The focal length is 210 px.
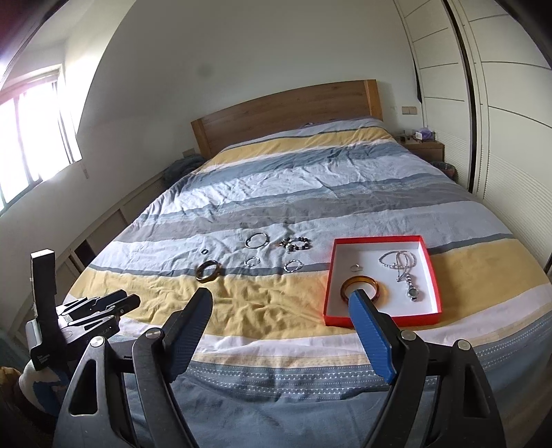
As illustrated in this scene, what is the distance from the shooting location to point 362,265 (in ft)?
1.429

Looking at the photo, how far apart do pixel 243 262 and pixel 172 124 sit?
2.187 m

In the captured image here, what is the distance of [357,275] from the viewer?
40.2 cm

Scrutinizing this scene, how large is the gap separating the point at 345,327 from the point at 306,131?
1.609 metres

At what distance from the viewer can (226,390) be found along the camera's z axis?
0.266 m

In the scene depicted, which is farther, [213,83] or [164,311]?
[213,83]

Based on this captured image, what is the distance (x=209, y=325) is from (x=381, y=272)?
37.2 centimetres

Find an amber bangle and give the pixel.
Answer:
[362,288]

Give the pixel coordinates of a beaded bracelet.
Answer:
(295,244)

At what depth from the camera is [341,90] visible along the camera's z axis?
1.538 m

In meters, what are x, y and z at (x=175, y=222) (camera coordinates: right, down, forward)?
(-0.488, -0.059, 0.903)

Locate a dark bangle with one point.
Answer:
(209,272)

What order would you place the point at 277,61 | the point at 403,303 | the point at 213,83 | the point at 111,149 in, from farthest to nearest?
the point at 213,83 → the point at 277,61 → the point at 111,149 → the point at 403,303

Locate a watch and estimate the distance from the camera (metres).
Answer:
(412, 292), 0.333 metres

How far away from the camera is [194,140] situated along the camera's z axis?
6.648 ft

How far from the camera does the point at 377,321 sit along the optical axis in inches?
3.39

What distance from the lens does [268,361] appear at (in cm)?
30.3

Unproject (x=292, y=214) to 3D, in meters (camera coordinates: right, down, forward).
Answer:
(0.038, -0.066, 0.690)

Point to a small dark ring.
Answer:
(204, 251)

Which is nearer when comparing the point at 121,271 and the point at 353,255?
the point at 353,255

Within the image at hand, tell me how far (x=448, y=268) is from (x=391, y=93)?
1969mm

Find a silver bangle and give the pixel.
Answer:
(257,239)

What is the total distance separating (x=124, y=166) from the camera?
4.891ft
